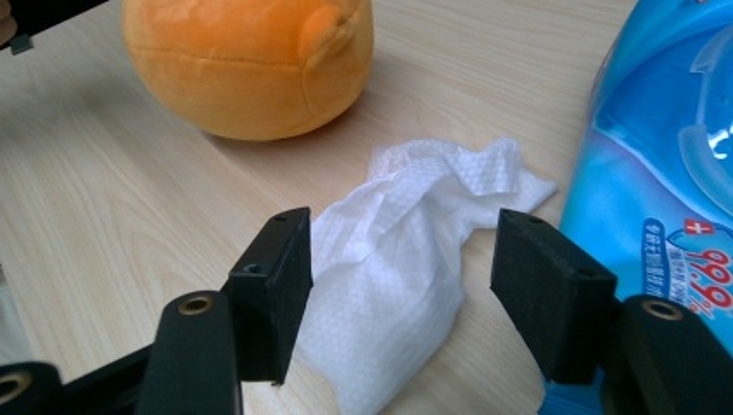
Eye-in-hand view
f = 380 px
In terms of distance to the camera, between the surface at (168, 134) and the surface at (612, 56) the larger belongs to the surface at (168, 134).
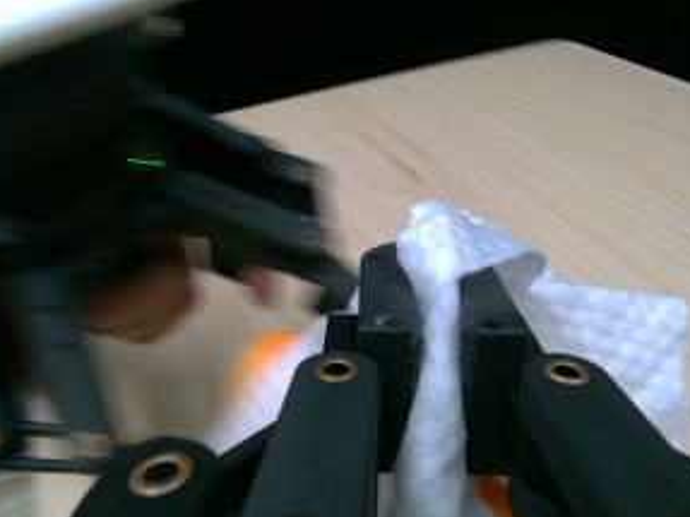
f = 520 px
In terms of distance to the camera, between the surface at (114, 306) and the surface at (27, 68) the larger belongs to the surface at (114, 306).
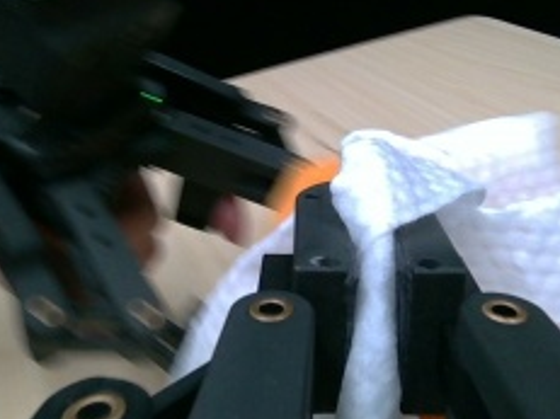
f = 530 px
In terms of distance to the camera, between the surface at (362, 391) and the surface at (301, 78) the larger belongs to the surface at (301, 78).
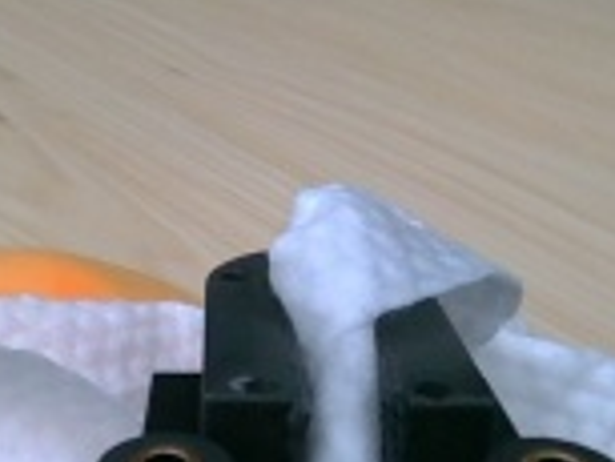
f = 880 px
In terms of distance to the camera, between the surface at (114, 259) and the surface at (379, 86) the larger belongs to the surface at (379, 86).
